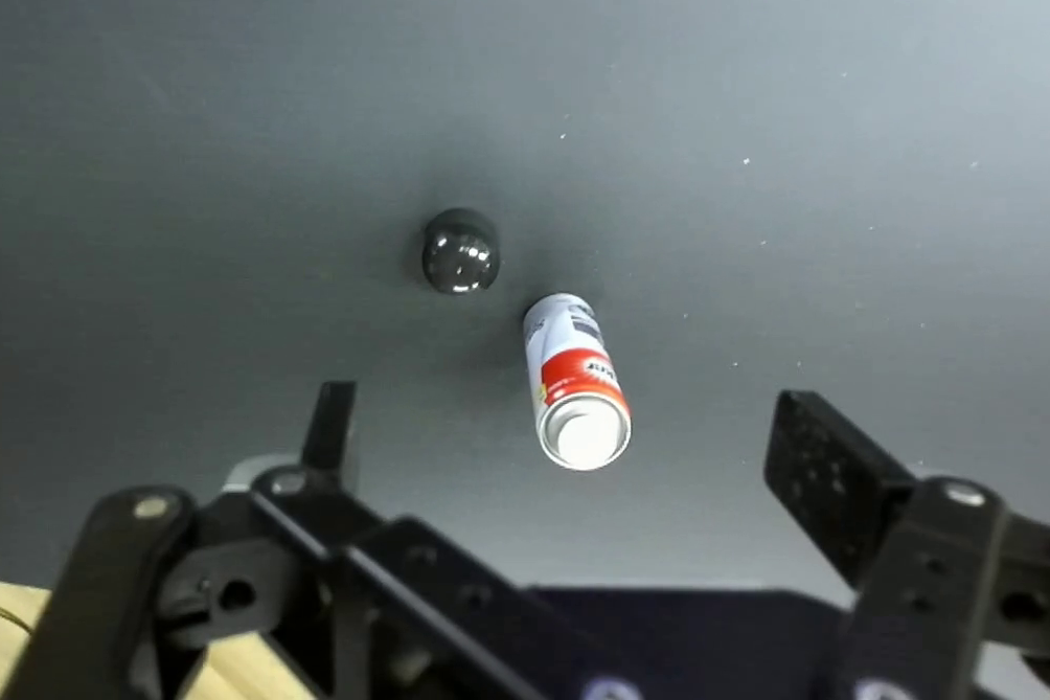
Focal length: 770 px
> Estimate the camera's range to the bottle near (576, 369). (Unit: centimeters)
The camera is 44.6 centimeters from the bottle near (576, 369).
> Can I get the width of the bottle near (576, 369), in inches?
roughly 1.9 inches
